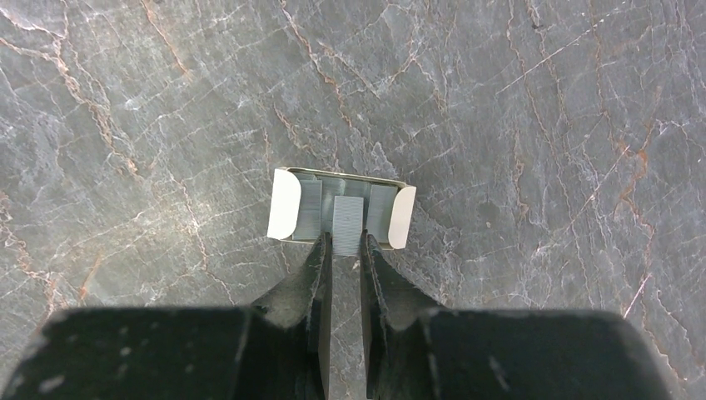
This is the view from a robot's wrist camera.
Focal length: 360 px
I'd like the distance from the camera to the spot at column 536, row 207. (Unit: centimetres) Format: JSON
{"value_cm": 19.9}
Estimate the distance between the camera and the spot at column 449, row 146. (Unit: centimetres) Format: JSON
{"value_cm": 17.8}
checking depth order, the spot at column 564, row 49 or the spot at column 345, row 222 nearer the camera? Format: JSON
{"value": "spot at column 345, row 222"}
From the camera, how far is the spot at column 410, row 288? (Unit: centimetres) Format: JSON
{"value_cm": 8.9}
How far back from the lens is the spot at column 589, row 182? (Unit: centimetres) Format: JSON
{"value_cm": 20.4}
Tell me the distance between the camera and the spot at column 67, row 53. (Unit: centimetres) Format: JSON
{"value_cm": 13.3}
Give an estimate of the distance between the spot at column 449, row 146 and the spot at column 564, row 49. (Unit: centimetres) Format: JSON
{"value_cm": 7.9}
